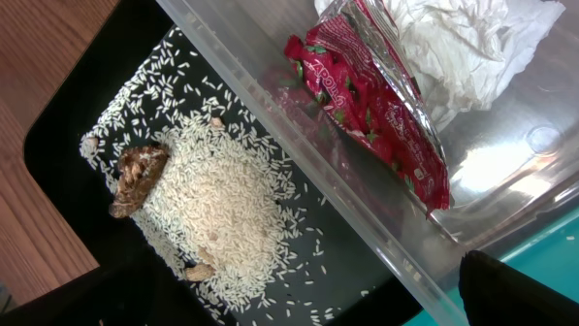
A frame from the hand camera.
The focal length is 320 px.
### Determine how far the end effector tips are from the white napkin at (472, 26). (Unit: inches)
It measures 5.8 inches.

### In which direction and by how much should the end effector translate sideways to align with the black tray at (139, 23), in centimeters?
12.5 centimeters left, more or less.

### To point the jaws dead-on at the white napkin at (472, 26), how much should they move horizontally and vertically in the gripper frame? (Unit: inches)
You'd move 3.3 inches right and 2.3 inches up.

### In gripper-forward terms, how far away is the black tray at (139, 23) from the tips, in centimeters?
I'd say 17.4 centimeters.

